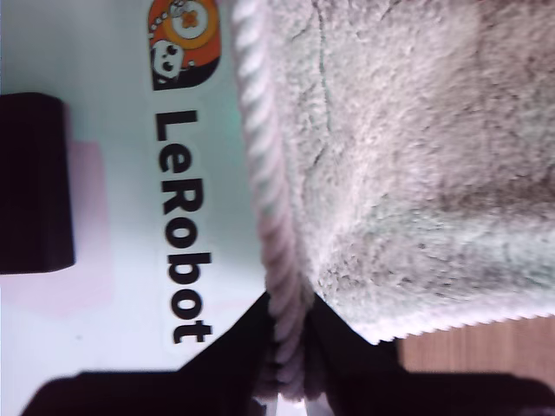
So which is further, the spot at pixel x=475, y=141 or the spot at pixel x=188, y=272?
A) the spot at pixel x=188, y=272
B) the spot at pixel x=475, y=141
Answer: A
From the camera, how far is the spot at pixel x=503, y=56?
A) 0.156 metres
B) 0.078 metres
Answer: A
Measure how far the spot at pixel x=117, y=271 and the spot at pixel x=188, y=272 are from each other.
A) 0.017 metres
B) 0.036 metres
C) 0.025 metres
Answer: B
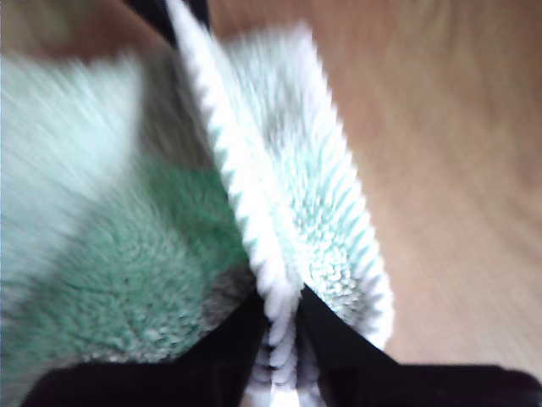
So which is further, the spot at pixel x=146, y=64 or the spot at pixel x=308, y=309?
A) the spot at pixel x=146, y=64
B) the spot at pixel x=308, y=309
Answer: A
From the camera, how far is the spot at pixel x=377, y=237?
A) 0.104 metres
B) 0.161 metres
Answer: B
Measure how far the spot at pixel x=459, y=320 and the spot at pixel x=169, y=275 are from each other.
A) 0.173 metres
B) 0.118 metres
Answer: B
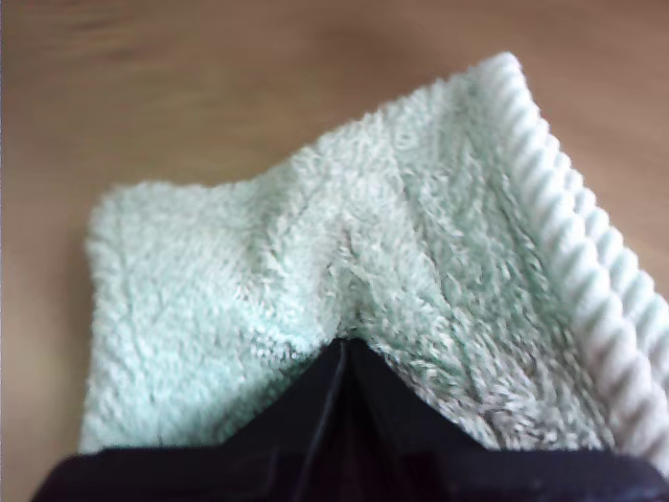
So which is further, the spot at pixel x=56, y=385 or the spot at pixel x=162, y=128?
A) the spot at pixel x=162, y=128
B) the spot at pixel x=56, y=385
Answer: A
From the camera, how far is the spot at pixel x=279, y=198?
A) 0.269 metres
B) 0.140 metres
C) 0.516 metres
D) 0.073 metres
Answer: B
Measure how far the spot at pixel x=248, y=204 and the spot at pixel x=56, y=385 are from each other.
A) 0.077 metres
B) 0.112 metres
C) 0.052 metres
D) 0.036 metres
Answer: A
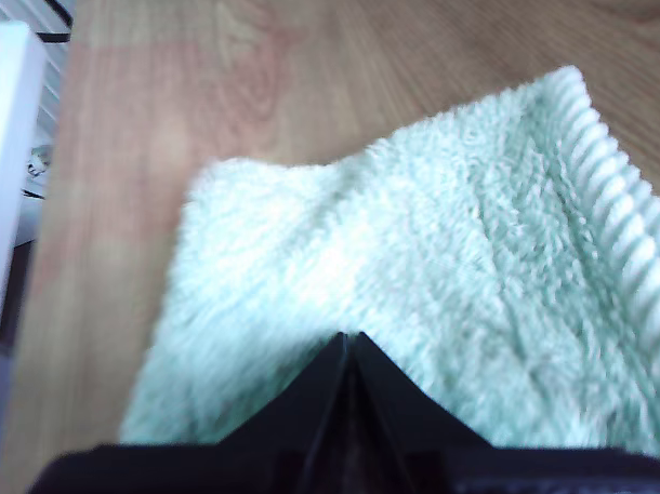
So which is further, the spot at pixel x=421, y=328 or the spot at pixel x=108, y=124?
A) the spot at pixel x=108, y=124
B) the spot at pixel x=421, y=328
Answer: A
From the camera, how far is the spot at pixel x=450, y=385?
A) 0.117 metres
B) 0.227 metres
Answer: A
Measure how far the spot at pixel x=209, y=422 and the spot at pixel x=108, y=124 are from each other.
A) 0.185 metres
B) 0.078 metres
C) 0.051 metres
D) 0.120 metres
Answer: A
